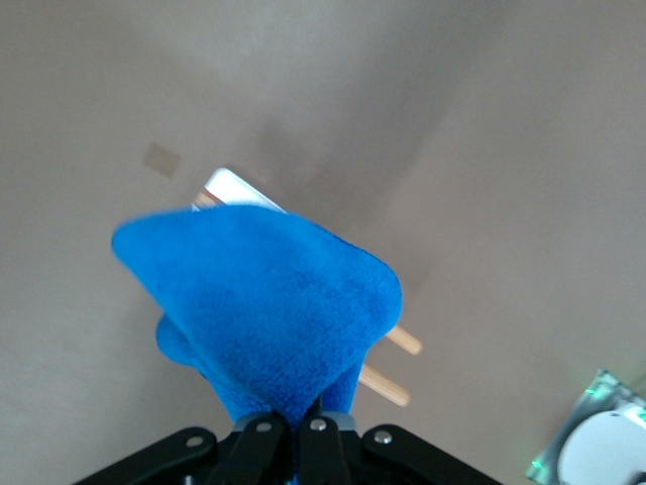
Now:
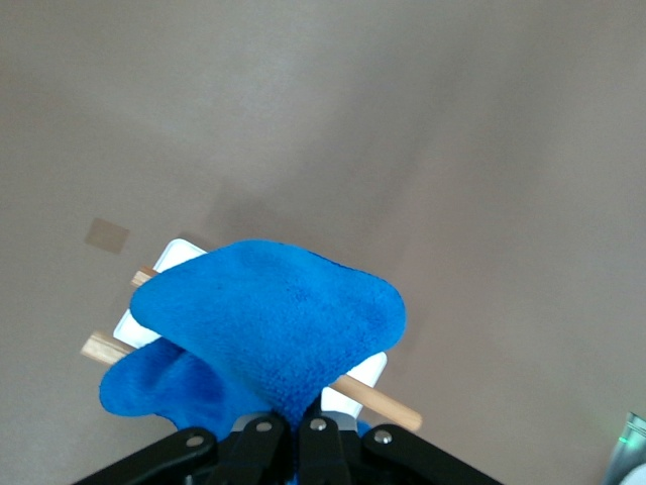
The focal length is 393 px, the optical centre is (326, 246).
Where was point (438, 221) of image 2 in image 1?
[458, 178]
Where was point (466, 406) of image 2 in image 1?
[459, 345]
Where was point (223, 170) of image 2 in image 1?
[268, 109]
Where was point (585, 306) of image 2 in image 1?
[581, 271]
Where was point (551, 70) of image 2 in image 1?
[592, 39]
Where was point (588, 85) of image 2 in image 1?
[627, 58]
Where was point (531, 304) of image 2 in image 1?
[531, 263]
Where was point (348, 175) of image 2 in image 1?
[381, 126]
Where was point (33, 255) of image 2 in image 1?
[98, 170]
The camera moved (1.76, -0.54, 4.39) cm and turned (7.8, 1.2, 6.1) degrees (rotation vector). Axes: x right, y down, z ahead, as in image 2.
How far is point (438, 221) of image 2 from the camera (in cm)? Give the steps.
Match in image 1: (458, 178)
Lens distortion: small
With the camera's turn undone = (458, 178) rotated by (-7.8, -1.2, -6.1) degrees = (442, 220)
Shift in x = 442 - 438 = 4 px, too small to triangulate
Depth by eye: about 42.2 cm
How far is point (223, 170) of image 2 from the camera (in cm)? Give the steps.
Match in image 1: (268, 109)
Lens distortion: small
With the camera's turn undone = (268, 109) rotated by (-7.8, -1.2, -6.1) degrees = (251, 173)
Shift in x = 251 - 223 = 28 px
Pixels from centre = 251 - 326 = -75 px
Depth = (focal length * move right - pixels from centre * move ahead) / shift = (393 * 1.76 - (-75) * 4.39) / 28 = (691.68 - (-329.25)) / 28 = 1020.93 / 28 = 36.5 cm
